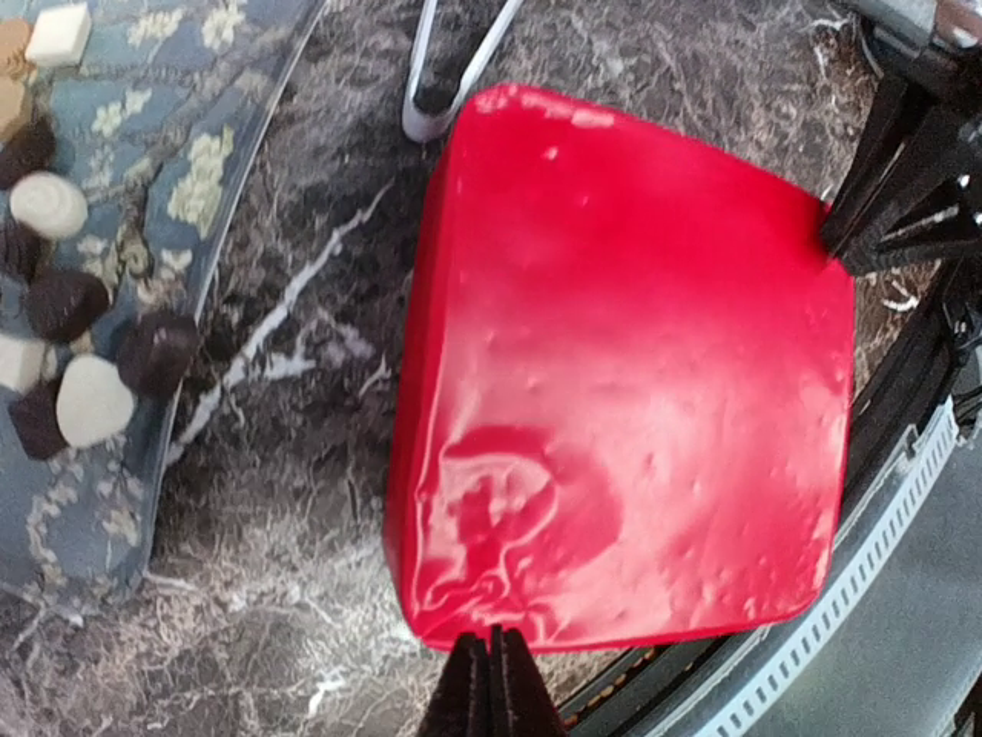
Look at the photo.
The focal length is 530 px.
quick check: the tray @ 161,114 left or right of the tool tip
1) left
2) right
Answer: 1
I need the approach-axis distance from the fingertips to the chocolate @ 158,349.
1) 0.082 m
2) 0.117 m
3) 0.236 m
4) 0.166 m
Answer: 1
I'd like the distance from the camera to the tray @ 161,114.
1) 0.357 m
2) 0.177 m
Answer: 2
Does the chocolate @ 158,349 appear on the right-hand side relative to the gripper?
1) Yes
2) No
Answer: 2
